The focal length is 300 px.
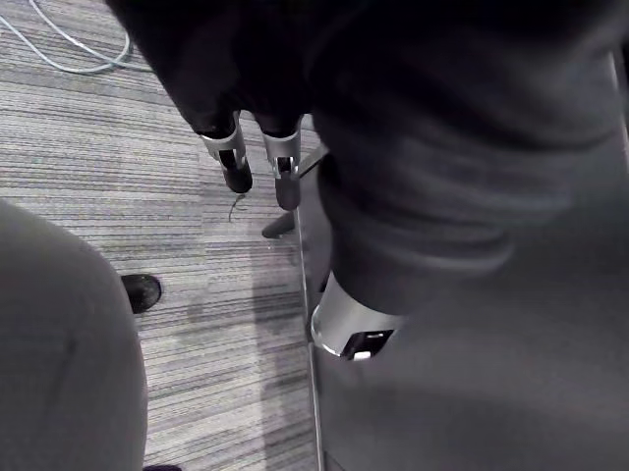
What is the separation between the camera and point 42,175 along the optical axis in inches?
19.43

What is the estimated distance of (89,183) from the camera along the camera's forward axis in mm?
521

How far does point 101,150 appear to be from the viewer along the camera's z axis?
53.4 cm

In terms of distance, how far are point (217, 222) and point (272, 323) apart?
0.798 feet

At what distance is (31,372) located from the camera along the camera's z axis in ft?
0.325

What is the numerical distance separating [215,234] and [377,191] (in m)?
0.587

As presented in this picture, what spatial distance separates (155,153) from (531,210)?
2.127 ft

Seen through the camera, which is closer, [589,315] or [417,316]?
[589,315]

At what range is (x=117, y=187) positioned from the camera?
537 mm

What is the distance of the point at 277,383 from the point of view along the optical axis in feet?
2.082

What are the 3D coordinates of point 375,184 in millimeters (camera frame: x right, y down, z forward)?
(11, -13, 62)

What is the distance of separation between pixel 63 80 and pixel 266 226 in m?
0.437

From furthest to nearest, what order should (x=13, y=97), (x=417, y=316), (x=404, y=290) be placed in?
(x=13, y=97), (x=417, y=316), (x=404, y=290)

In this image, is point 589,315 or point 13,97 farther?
point 13,97

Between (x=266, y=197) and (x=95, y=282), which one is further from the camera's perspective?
(x=266, y=197)

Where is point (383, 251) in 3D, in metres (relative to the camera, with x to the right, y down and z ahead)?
(0.014, 0.001, 0.070)

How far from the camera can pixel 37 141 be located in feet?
1.626

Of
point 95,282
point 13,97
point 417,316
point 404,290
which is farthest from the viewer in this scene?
point 13,97

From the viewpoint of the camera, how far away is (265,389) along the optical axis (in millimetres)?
621

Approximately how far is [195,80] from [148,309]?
0.559 meters

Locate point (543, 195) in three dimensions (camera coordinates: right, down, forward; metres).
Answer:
(0.044, -0.010, 0.060)

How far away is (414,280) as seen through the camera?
7.4cm

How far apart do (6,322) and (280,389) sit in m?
0.610
